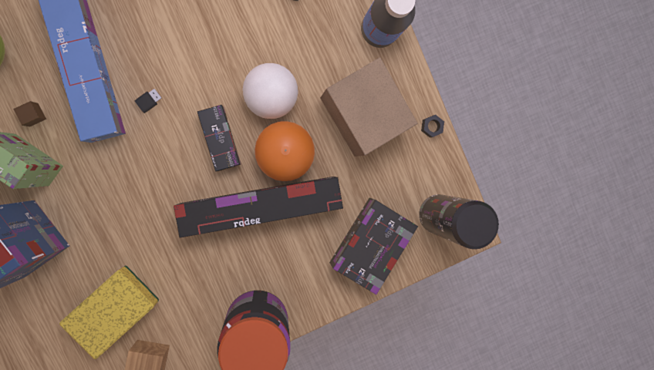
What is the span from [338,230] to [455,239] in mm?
170

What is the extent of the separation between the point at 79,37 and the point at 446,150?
0.47m

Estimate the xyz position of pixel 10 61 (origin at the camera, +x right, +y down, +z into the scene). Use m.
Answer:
(-0.384, -0.150, 0.629)

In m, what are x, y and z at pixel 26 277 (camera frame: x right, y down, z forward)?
(-0.371, 0.114, 0.640)

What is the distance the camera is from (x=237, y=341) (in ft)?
1.78

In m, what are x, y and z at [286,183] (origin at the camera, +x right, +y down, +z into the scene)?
(-0.052, -0.002, 0.669)

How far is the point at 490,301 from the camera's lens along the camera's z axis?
4.546 ft

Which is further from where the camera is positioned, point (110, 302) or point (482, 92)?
point (482, 92)

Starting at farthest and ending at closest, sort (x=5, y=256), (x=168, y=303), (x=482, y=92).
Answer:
(x=482, y=92)
(x=168, y=303)
(x=5, y=256)

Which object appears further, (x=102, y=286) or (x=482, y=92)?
(x=482, y=92)

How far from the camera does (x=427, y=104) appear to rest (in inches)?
26.92

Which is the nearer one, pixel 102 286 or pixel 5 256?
pixel 5 256

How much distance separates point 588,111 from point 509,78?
23.7 cm

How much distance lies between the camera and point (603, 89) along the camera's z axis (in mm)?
1397

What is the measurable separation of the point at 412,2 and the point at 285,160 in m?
0.22

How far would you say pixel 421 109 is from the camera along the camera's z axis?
683mm

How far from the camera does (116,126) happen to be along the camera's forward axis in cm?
61.4

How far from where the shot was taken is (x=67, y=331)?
61.6cm

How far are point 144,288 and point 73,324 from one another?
0.09 meters

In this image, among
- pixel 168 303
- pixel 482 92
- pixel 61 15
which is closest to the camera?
pixel 61 15

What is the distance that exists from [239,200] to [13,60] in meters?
0.33

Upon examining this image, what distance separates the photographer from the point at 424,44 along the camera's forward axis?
4.405ft

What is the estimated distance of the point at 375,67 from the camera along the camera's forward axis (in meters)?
0.59
